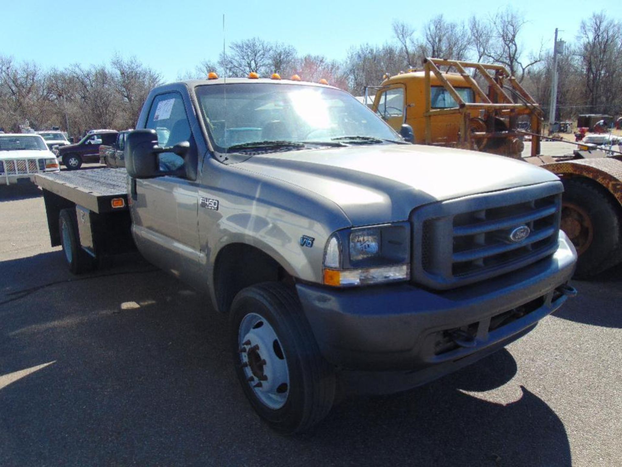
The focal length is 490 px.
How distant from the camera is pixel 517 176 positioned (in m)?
2.80

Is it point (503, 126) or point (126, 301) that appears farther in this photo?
point (503, 126)

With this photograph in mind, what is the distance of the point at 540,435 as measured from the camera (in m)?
2.74

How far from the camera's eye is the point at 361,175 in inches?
103

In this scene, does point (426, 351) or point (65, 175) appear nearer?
point (426, 351)

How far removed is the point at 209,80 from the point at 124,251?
2.20 m

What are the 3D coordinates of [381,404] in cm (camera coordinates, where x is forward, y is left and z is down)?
(312, -45, 109)

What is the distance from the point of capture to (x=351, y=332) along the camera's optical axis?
220 cm

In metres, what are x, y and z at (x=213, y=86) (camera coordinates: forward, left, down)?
(3.78, 0.75, -1.13)

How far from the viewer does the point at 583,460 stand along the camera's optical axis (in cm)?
253

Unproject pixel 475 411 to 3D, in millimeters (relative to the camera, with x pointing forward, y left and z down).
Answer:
(2998, -1008, 1087)

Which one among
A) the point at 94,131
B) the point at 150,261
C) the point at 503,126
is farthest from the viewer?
the point at 94,131

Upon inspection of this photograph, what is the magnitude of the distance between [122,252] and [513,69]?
233 ft

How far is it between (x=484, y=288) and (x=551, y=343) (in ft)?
6.00

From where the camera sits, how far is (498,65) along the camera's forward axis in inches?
368

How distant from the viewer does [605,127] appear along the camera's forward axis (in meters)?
11.8

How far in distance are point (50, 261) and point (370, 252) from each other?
5.97m

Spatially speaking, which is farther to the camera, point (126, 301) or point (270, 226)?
point (126, 301)

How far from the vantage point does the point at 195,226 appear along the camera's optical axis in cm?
342

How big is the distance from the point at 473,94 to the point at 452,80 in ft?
2.26

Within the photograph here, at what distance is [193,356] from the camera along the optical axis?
12.5ft

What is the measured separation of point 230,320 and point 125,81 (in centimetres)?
5636

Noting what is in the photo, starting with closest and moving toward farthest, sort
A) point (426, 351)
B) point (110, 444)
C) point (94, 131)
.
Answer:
point (426, 351), point (110, 444), point (94, 131)
